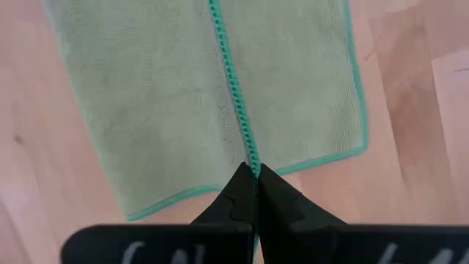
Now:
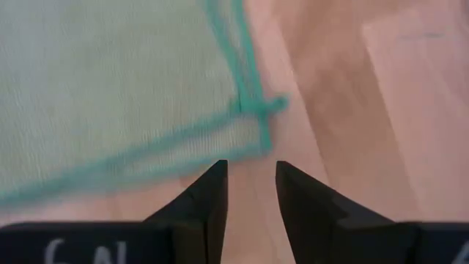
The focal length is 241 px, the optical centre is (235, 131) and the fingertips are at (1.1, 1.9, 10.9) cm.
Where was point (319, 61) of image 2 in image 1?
[401, 84]
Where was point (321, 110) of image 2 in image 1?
[400, 122]
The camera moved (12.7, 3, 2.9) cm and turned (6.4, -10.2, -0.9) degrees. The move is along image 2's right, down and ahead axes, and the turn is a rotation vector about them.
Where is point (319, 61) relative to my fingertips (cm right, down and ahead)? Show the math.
Match in image 1: (401, 84)
Lens distortion: small
Corrected for the turn = (401, 84) rotated by (-6.4, 10.2, 0.9) degrees = (471, 110)
Parallax in x = 471 - 319 = 152 px
Pixels from centre = 471 - 235 = 236 px
Depth = (focal length · move right - pixels from centre · move ahead) / parallax = (241 · 12.7 - 236 · 2.9) / 152 = (3060.7 - 684.4) / 152 = 2376.3 / 152 = 15.6 cm
Right of the camera = (x - centre x) · depth / focal length = (319 - 235) · 15.6 / 241 = 5.4 cm
Down from the camera = (y - centre y) · depth / focal length = (61 - 131) · 15.6 / 241 = -4.5 cm
From the fingertips = (right, down, depth) - fingertips = (5.4, -4.5, 15.6) - (1.1, 1.9, 10.9) = (4.3, -6.4, 4.7) cm
Between the fingers? no
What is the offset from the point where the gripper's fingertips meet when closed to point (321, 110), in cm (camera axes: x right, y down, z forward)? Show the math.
Match in image 1: (400, 122)
Lens distortion: small
Corrected for the turn = (400, 122) rotated by (-6.4, 10.2, 0.9) degrees = (473, 153)
Parallax in x = 473 - 321 = 152 px
Pixels from centre = 473 - 235 = 238 px
Depth = (focal length · move right - pixels from centre · move ahead) / parallax = (241 · 12.7 - 238 · 2.9) / 152 = (3060.7 - 690.2) / 152 = 2370.5 / 152 = 15.6 cm
Right of the camera = (x - centre x) · depth / focal length = (321 - 235) · 15.6 / 241 = 5.6 cm
Down from the camera = (y - centre y) · depth / focal length = (110 - 131) · 15.6 / 241 = -1.4 cm
From the fingertips = (right, down, depth) - fingertips = (5.6, -1.4, 15.6) - (1.1, 1.9, 10.9) = (4.5, -3.3, 4.7) cm
Between the fingers? no
